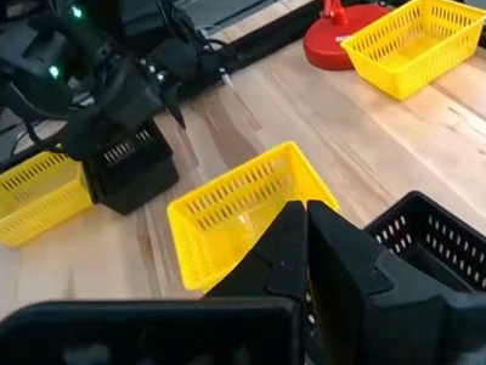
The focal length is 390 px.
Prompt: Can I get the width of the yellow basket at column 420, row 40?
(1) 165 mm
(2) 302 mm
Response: (1)

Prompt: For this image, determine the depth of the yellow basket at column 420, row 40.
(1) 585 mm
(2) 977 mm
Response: (1)

